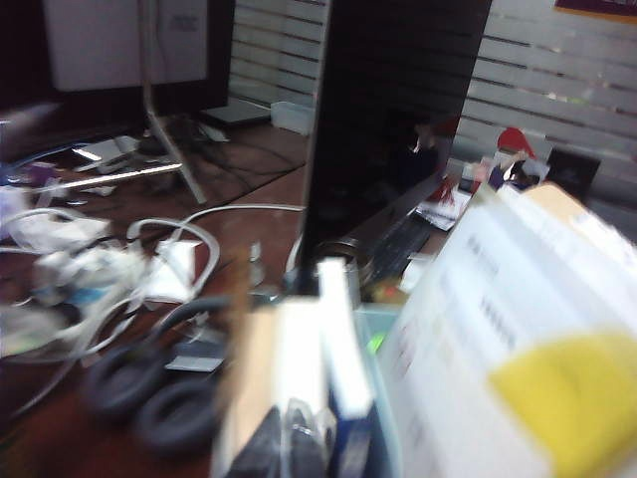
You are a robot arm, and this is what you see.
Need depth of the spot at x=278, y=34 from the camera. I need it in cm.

164.8

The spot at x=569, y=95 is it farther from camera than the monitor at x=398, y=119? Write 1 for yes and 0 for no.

1

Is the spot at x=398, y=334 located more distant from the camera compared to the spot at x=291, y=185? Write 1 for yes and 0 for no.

0

